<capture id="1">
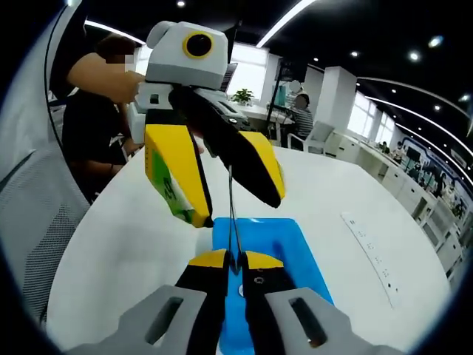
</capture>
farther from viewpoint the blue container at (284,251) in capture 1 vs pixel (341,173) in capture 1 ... pixel (341,173) in capture 1
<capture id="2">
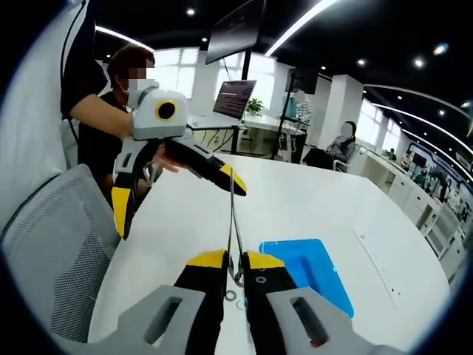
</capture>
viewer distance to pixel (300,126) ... 206 centimeters
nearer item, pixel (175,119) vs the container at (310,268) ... pixel (175,119)
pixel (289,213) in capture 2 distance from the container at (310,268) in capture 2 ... 17 centimeters
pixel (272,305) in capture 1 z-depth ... 5 centimeters
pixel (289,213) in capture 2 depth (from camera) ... 39 centimeters
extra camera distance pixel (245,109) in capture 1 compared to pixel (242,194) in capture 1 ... 185 centimeters
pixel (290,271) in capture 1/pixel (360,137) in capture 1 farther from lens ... pixel (360,137) in capture 1
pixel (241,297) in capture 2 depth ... 19 centimeters
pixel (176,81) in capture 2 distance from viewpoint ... 356 centimeters
